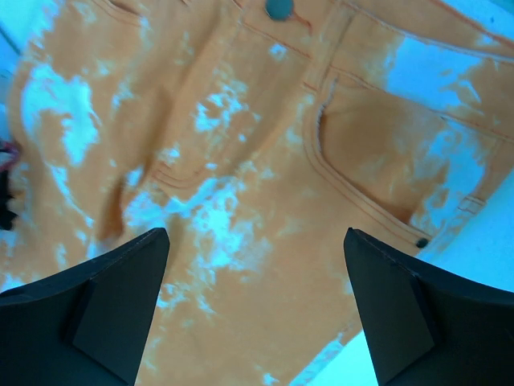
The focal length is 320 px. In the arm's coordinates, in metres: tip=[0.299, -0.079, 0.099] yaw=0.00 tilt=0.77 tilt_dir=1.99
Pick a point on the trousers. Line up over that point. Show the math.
Trousers: at (226, 125)
Where the gripper would land: (304, 199)
Offset right in the image: about -0.058 m
Offset up in the image: about 0.055 m
Image right, in the arm's axes = (cos(yaw), sin(yaw)) = (cos(0.00), sin(0.00)) = (1.000, 0.000)
Image up, in the arm's axes = (-sin(yaw), cos(yaw)) = (0.000, 1.000)
Move = offset right * image right + offset up * image up = -0.058 * (1.000, 0.000) + 0.055 * (0.000, 1.000) = (-0.058, 0.055) m
Target = tip + move = (0.299, -0.079) + (-0.058, 0.055) = (0.241, -0.024) m
Length of the move = sqrt((-0.058)^2 + 0.055^2) = 0.080 m
Lined up already (within 0.02 m)? 0.080 >= 0.02, so no
